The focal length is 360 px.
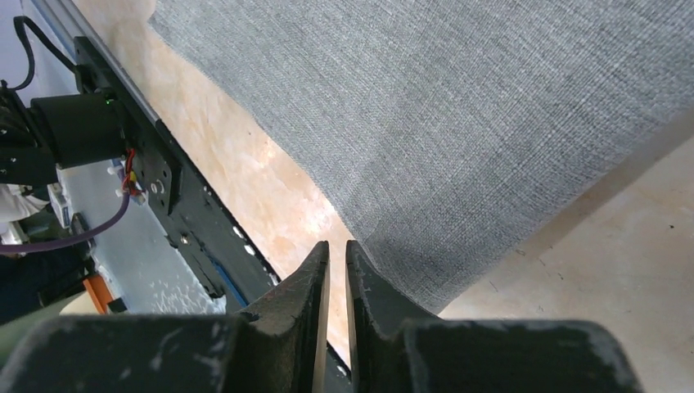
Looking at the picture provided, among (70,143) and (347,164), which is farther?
(70,143)

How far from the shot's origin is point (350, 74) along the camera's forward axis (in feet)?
0.477

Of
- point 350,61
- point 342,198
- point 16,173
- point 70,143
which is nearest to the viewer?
point 350,61

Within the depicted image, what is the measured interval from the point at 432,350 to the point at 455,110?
0.102m

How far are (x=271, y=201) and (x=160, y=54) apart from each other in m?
0.147

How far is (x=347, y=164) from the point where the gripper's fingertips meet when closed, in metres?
0.038

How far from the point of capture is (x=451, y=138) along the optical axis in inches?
4.83

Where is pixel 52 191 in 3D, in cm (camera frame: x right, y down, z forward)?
(-61.9, -1.6, 73.5)

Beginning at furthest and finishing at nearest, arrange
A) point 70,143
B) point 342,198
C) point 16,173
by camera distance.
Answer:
point 70,143 > point 16,173 > point 342,198

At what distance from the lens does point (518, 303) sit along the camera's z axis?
0.440 feet

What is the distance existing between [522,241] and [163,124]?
0.295 m

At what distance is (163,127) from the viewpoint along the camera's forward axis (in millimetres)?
302

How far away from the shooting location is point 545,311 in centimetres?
12.8

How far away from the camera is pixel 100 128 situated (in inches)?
12.25

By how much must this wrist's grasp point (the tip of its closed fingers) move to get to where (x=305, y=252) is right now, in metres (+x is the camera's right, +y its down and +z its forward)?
(-0.022, 0.013, 0.071)

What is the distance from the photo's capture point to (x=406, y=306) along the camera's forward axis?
82 millimetres

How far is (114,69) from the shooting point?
13.06 inches

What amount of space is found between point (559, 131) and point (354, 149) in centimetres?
8.0

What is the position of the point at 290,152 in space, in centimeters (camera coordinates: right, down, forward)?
(-3.0, -2.4, 18.7)

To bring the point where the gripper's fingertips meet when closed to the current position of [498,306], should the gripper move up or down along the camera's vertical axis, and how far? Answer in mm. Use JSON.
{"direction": "down", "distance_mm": 23}

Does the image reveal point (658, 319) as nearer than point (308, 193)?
Yes

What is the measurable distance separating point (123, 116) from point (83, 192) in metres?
0.376

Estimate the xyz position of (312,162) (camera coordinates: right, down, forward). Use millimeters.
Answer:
(-18, -18, 177)

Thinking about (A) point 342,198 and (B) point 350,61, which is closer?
(B) point 350,61

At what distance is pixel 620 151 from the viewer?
0.092m

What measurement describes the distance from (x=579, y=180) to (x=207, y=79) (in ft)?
0.713

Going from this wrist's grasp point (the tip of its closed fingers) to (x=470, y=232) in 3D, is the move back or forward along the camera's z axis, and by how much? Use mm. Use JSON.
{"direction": "back", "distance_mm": 22}
